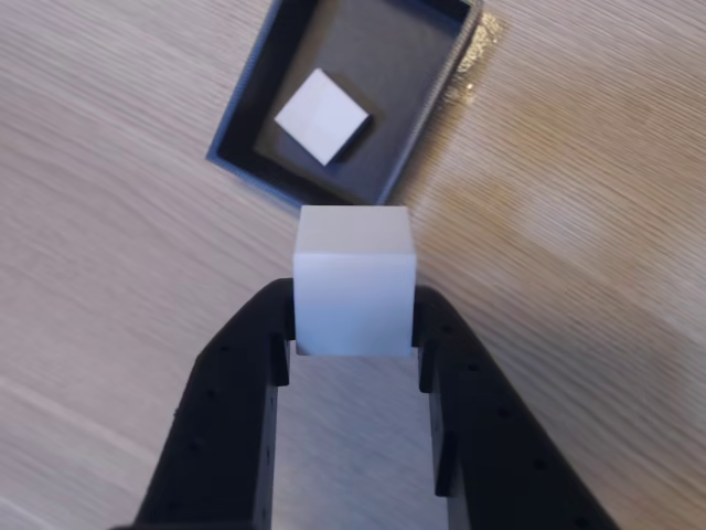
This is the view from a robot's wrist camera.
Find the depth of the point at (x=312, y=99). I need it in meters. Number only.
0.151

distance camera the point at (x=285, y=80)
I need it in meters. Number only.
0.157

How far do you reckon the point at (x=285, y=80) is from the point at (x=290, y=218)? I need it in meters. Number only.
0.056

